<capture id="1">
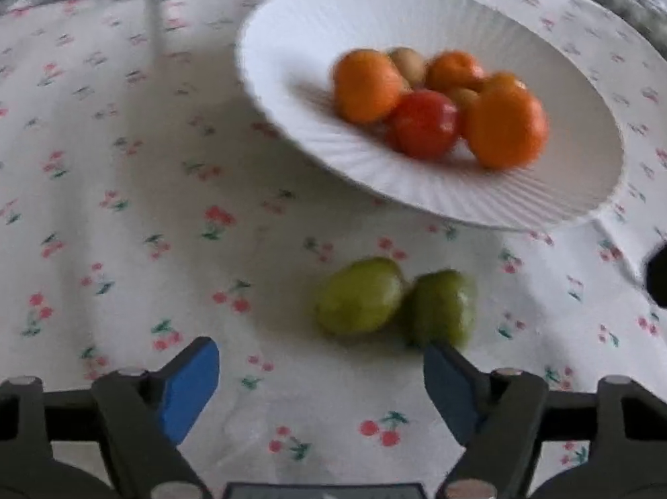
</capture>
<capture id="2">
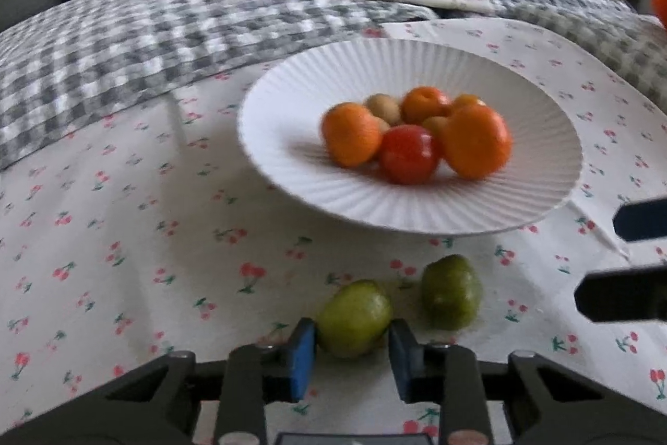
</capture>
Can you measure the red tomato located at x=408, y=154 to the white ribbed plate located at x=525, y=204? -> Approx. 70 mm.
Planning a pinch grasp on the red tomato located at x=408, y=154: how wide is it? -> Approx. 35 mm.
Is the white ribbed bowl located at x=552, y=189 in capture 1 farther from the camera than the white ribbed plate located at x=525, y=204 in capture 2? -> Yes.
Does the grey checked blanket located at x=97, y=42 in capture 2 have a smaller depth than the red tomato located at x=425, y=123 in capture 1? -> No.
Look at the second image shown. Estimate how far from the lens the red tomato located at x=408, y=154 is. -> Approx. 211 mm.
